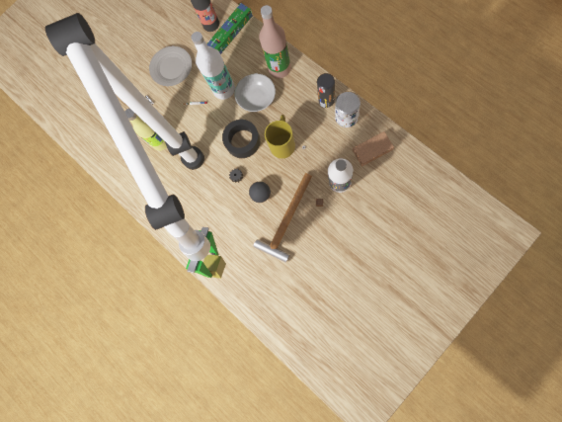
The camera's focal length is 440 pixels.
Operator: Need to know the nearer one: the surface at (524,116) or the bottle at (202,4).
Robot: The bottle at (202,4)
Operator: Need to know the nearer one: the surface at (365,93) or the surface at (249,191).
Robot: The surface at (249,191)
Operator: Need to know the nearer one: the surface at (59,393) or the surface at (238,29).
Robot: The surface at (238,29)
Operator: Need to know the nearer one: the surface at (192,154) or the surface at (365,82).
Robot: The surface at (192,154)
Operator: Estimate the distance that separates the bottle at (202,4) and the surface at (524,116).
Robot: Approximately 1.57 m
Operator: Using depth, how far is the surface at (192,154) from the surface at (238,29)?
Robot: Approximately 0.48 m
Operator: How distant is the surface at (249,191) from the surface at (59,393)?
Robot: Approximately 1.48 m
